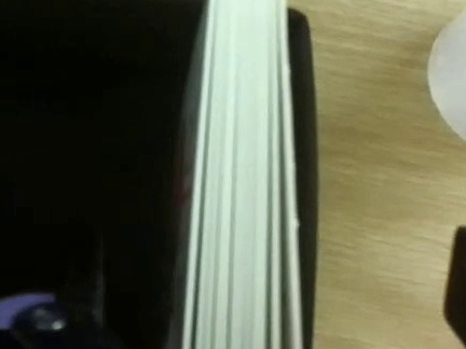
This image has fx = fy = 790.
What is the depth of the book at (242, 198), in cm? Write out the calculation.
Actual size ≈ 1.9 cm
Edges: (190, 200), (297, 196)
Size in pixels = √((297 − 190)² + (200 − 196)²) = 107 px
Distance from the camera = focal length × actual size ÷ size in pixels = 790 × 1.9 ÷ 107 = 14.0 cm
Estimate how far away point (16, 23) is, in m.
0.215
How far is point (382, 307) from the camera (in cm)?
25.1
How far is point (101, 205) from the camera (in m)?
0.248
